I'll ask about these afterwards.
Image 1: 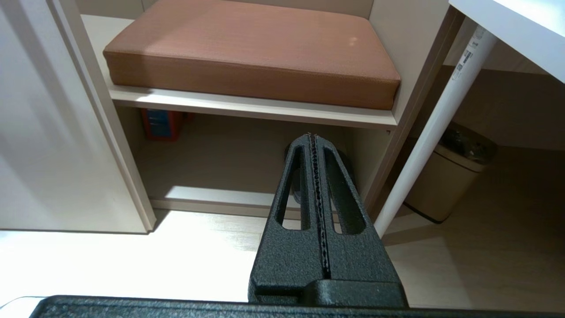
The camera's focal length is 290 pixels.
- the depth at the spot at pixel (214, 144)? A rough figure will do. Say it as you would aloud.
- One hundred ten centimetres
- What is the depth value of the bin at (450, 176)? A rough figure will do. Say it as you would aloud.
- Eighty-eight centimetres
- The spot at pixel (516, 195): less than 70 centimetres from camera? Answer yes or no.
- No
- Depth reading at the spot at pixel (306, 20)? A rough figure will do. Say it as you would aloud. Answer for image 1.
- Eighty-nine centimetres
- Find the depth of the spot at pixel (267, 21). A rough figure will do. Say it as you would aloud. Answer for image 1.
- Eighty-four centimetres
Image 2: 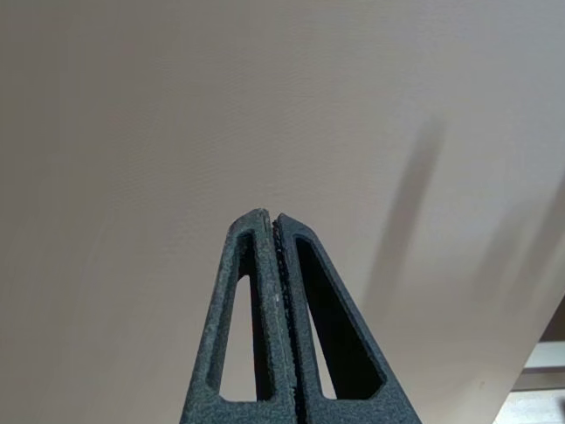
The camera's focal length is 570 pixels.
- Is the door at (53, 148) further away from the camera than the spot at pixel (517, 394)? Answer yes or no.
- No
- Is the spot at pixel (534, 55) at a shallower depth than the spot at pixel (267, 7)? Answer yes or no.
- No
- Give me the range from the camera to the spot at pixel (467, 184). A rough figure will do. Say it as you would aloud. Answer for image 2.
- Fifty-six centimetres
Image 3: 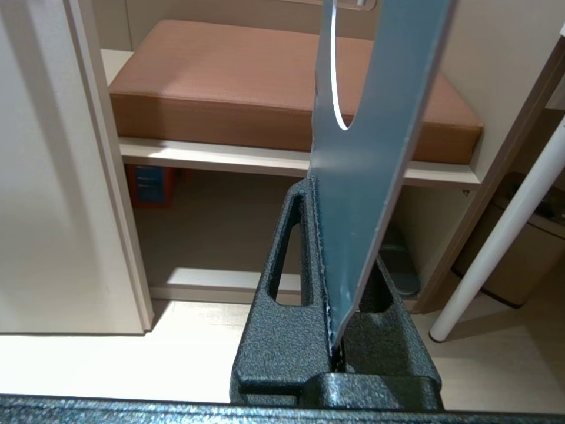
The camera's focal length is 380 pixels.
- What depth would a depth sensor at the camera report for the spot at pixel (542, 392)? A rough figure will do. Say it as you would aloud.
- Eighty-seven centimetres
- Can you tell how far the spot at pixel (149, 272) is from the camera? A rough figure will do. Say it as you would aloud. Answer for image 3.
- Ninety-three centimetres
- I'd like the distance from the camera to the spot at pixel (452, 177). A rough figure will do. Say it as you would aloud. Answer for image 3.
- Seventy-three centimetres
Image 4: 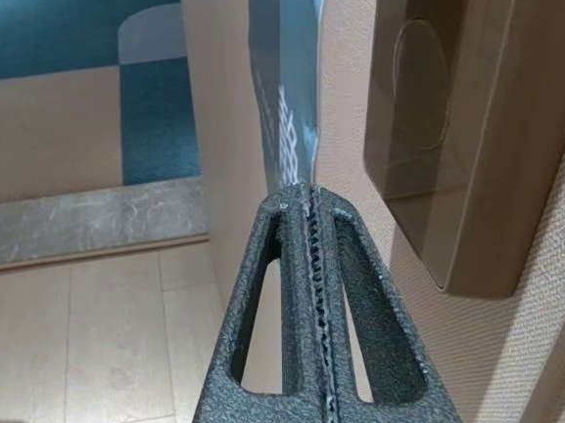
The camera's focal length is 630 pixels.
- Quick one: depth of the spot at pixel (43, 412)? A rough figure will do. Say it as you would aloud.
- One hundred eleven centimetres
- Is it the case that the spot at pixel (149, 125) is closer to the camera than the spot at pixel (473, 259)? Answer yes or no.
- No
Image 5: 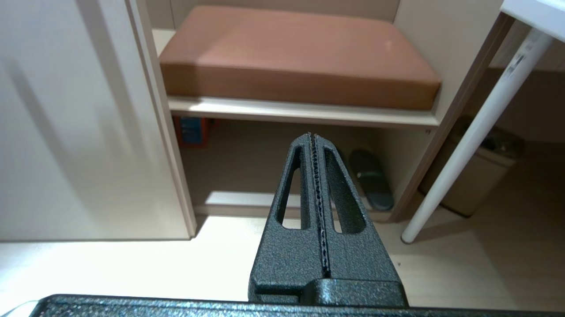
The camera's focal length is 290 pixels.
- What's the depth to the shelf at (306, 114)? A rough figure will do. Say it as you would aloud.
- Seventy centimetres
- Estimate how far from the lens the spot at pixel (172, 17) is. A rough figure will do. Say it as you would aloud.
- One hundred one centimetres
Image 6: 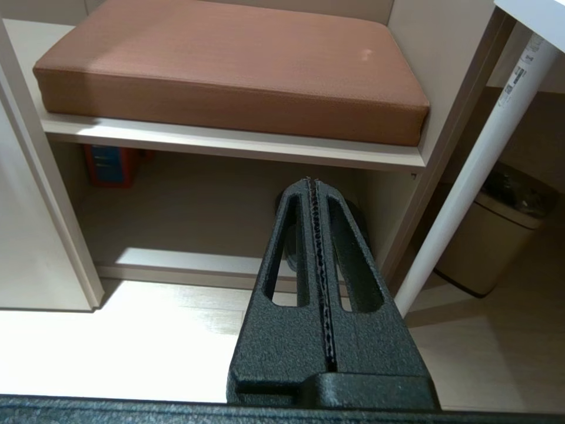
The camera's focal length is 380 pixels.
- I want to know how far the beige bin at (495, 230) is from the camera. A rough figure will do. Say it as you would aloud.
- Eighty-nine centimetres
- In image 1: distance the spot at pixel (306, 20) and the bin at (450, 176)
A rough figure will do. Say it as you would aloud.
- Sixty-six centimetres
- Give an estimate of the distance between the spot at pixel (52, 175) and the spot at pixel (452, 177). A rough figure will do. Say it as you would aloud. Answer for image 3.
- Seventy centimetres
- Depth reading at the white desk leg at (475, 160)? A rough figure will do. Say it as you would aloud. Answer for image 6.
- Fifty-nine centimetres
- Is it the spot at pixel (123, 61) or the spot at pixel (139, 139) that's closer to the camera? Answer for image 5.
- The spot at pixel (123, 61)
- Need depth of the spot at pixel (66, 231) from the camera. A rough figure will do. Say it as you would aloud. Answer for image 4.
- One hundred forty-five centimetres
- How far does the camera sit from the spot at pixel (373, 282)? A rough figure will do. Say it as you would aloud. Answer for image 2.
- Sixty-two centimetres
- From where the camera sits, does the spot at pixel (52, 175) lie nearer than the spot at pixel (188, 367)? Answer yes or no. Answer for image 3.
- Yes
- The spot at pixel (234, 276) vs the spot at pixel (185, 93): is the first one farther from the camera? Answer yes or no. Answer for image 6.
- Yes
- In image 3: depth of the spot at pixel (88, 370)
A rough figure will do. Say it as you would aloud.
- Eighty centimetres
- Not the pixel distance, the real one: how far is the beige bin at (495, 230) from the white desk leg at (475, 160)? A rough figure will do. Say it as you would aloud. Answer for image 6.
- Thirty-eight centimetres
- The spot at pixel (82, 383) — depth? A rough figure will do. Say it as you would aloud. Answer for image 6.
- Seventy-six centimetres
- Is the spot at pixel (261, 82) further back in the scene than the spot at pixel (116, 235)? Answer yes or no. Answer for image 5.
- No
